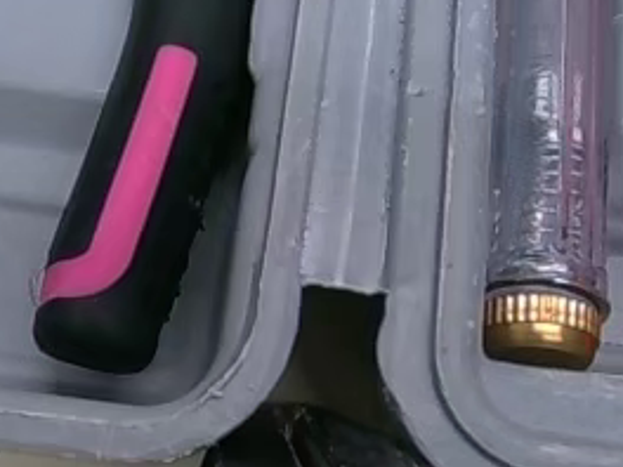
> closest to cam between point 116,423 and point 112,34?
Point 116,423 is closest.
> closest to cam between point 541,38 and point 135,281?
Point 135,281 is closest.
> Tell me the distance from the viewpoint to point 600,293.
9.4 cm from the camera.
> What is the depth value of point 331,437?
It's 8.7 cm away.
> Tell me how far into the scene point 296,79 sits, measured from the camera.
9.3 cm from the camera.
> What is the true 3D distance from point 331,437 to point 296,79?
About 3.5 cm, straight-line.
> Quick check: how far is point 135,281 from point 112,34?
roughly 3.4 cm
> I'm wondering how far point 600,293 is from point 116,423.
Approximately 4.9 cm.
